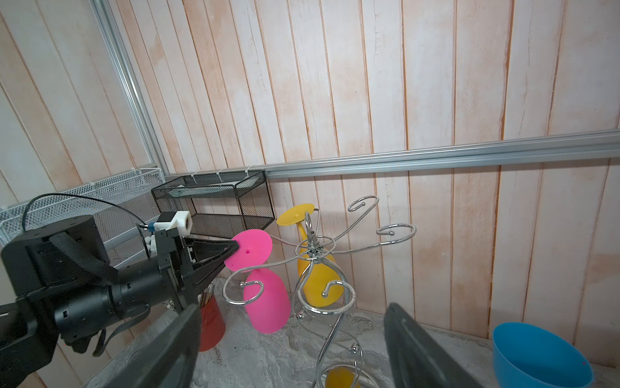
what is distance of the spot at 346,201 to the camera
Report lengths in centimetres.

55.0 centimetres

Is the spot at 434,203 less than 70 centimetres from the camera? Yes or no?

yes

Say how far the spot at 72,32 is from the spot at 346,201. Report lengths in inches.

34.0 inches

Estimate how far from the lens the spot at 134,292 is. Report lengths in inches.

9.7 inches

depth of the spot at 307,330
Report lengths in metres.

0.564 metres

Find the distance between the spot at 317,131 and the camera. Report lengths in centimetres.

51.7 centimetres

